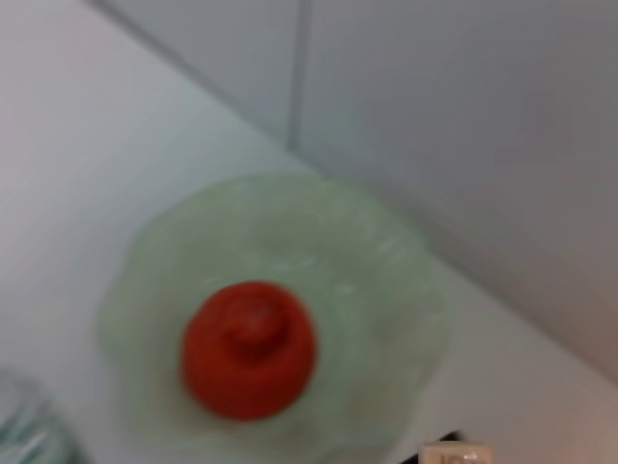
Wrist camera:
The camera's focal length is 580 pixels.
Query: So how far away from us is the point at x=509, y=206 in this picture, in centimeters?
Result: Approximately 36.6 centimeters
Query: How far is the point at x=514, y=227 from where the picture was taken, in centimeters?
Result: Approximately 37.4 centimeters
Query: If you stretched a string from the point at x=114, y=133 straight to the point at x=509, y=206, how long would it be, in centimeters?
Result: Approximately 34.7 centimeters
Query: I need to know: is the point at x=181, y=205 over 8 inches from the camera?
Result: Yes
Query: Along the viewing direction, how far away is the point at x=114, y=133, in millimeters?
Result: Approximately 525 millimeters
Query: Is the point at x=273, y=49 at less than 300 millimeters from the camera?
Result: No
